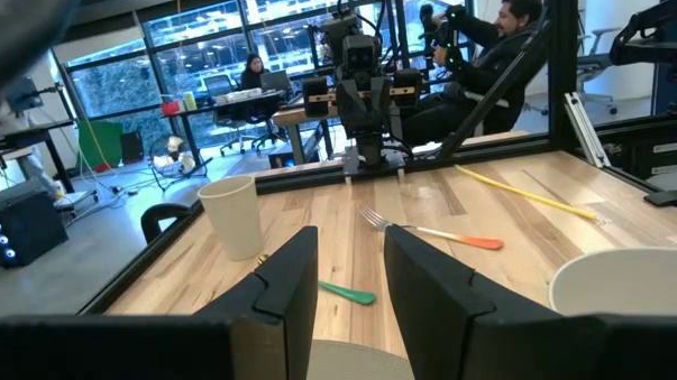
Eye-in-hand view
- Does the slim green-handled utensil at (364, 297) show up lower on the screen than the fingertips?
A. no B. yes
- B
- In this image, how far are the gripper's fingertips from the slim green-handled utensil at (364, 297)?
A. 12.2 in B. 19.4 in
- A
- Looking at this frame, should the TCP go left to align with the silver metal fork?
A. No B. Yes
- A
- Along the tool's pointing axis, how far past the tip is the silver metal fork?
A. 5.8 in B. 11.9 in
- B
